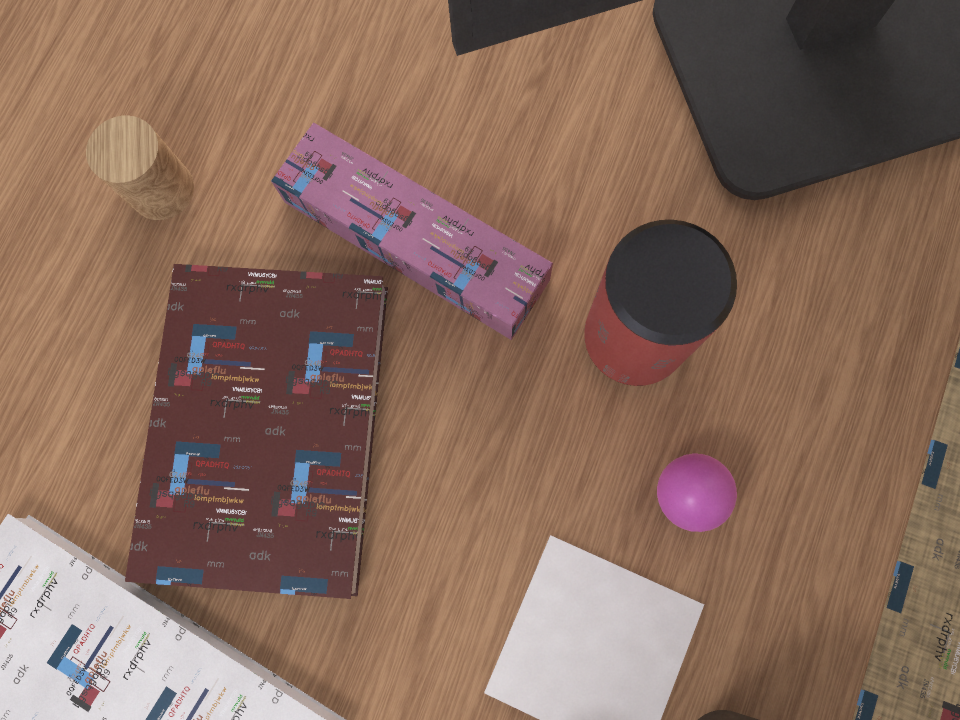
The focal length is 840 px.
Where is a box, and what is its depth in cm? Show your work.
Pixel: (413, 230)
Endpoints: (290, 155), (534, 303)
Apparent span = √((534 − 290)² + (303 − 155)²) = 285 px
True span ≈ 18.2 cm
Depth = focal length × true span ÷ apparent span = 840 × 18.2 ÷ 285 = 53.6 cm
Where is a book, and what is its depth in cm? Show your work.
Pixel: (261, 432)
Endpoints: (241, 590), (272, 270)
Apparent span = √((272 − 241)² + (590 − 270)²) = 321 px
True span ≈ 19.5 cm
Depth = focal length × true span ÷ apparent span = 840 × 19.5 ÷ 321 = 51.0 cm
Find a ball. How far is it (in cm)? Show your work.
Pixel: (696, 492)
Endpoints: (657, 493), (736, 493)
Apparent span = 736 − 657 = 79 px
True span ≈ 4.4 cm
Depth = focal length × true span ÷ apparent span = 840 × 4.4 ÷ 79 = 46.8 cm
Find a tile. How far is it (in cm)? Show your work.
Pixel: (593, 641)
Endpoints: (516, 615), (674, 681)
Apparent span = √((674 − 516)² + (681 − 615)²) = 171 px
True span ≈ 9.9 cm
Depth = focal length × true span ÷ apparent span = 840 × 9.9 ÷ 171 = 48.6 cm
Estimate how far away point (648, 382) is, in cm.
51.7
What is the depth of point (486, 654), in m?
0.500
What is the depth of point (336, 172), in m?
0.528
